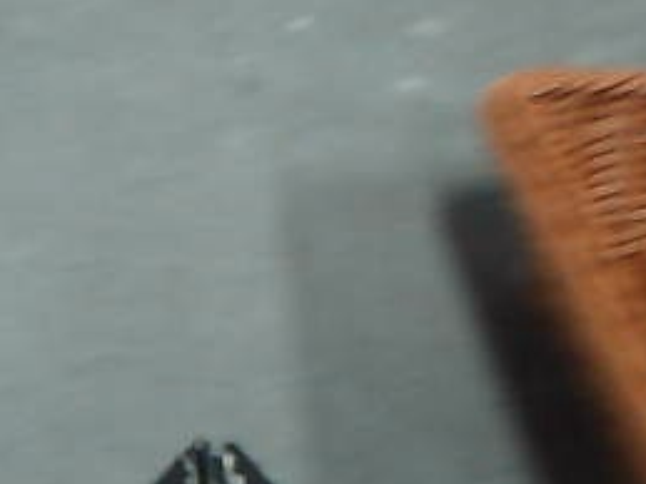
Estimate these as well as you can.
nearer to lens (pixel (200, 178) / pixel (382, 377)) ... pixel (382, 377)
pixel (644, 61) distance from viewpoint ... 573 mm
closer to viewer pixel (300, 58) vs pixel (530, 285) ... pixel (530, 285)
